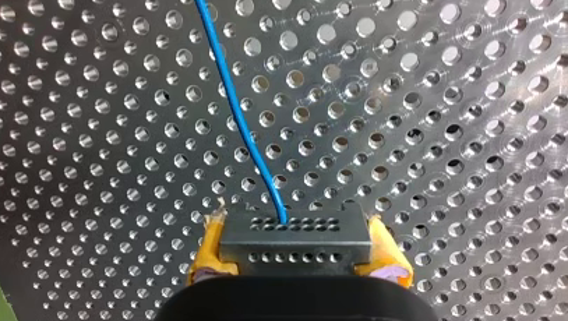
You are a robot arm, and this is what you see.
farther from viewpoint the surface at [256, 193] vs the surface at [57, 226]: The surface at [57, 226]
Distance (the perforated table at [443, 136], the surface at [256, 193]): 0.114 m
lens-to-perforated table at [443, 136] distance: 0.228 m
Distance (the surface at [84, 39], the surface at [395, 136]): 0.185 m
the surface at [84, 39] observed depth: 0.246 m
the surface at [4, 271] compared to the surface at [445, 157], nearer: The surface at [445, 157]
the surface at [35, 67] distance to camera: 0.257 m
